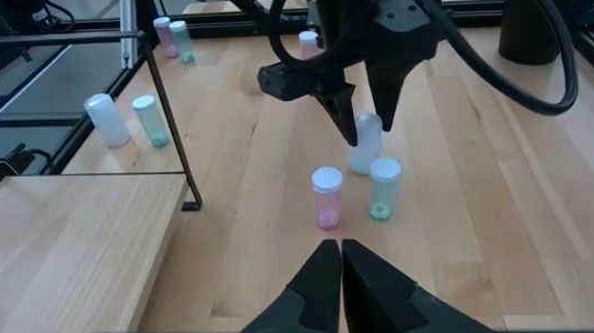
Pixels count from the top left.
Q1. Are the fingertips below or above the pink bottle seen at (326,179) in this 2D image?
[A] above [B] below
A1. [B]

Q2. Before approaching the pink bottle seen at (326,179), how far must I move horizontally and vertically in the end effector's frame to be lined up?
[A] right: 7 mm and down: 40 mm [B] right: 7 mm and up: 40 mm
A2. [A]

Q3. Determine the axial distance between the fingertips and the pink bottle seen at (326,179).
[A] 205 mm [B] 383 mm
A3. [A]

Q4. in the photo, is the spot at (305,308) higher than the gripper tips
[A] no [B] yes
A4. [A]

